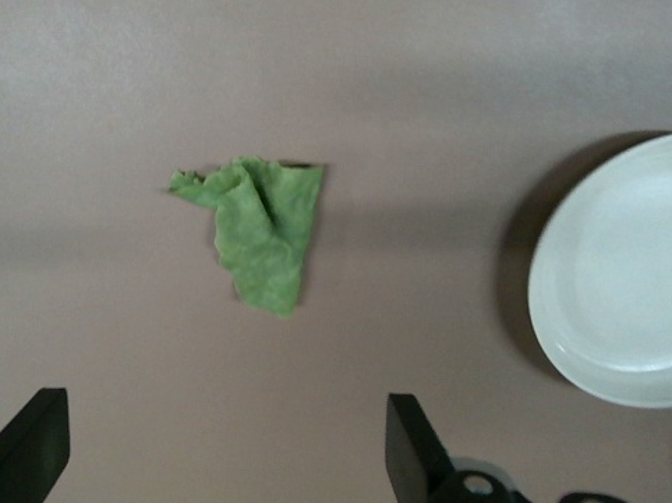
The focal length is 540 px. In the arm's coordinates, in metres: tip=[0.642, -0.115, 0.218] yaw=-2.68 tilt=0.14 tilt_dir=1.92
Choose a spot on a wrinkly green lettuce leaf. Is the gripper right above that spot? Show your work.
Wrinkly green lettuce leaf: pixel (262, 201)
Where the gripper would land: (251, 238)
Gap right in the picture ~ 0.008 m
Gap up in the picture ~ 0.024 m
Picture right, in the arm's axes = (cos(yaw), sin(yaw)) = (cos(-2.68), sin(-2.68)) = (-0.895, -0.445)
Picture up, in the arm's axes = (-sin(yaw), cos(yaw)) = (0.445, -0.895)
Move = gap right * picture right + gap up * picture up = 0.008 * (-0.895, -0.445) + 0.024 * (0.445, -0.895) = (0.004, -0.025) m
New position = tip + move = (0.642, -0.115) + (0.004, -0.025) = (0.646, -0.140) m
Length of the move = sqrt(0.004**2 + (-0.025)**2) = 0.025 m
Lined up (within 0.02 m)? 0.025 >= 0.02, so no
